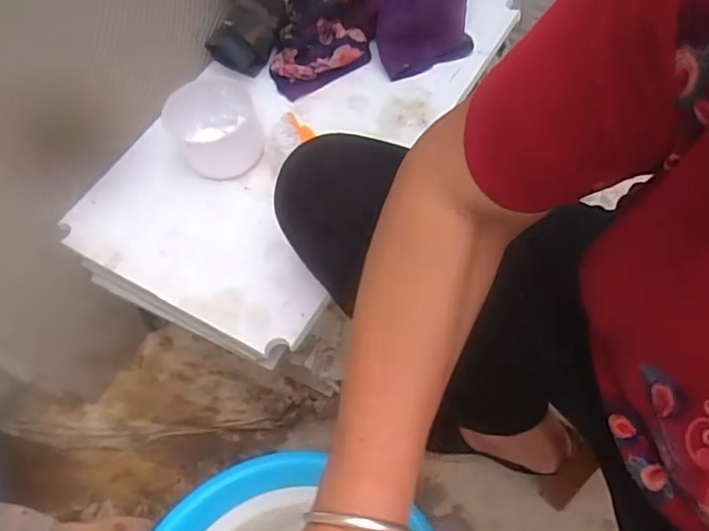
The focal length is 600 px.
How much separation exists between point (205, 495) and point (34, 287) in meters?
0.312

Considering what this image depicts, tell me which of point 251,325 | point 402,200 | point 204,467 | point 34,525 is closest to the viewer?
point 402,200

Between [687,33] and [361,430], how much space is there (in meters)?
0.252

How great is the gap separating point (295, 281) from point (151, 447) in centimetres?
35.9

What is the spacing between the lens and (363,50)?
799 mm

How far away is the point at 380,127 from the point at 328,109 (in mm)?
76

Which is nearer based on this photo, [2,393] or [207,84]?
[207,84]

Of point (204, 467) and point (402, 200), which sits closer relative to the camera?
point (402, 200)

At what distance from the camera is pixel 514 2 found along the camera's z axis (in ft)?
2.795

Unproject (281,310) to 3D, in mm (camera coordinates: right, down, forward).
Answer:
(-78, 48, 654)

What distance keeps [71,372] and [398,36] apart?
24.64 inches

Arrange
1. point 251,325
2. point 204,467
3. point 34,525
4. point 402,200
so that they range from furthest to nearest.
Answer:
1. point 204,467
2. point 34,525
3. point 251,325
4. point 402,200

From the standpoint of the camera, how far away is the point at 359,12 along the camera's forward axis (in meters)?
0.797

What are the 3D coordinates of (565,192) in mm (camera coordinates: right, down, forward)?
(106, -36, 292)

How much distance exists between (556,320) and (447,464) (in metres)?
0.303

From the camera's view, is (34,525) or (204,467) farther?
(204,467)

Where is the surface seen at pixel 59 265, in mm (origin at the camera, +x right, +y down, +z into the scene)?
(-351, 0, 743)

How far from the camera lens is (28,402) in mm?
892

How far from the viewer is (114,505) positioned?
81.0cm

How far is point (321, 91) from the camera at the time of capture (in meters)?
0.807

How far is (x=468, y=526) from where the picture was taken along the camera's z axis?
720 mm

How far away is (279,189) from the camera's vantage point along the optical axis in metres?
0.587

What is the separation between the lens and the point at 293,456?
2.284 ft
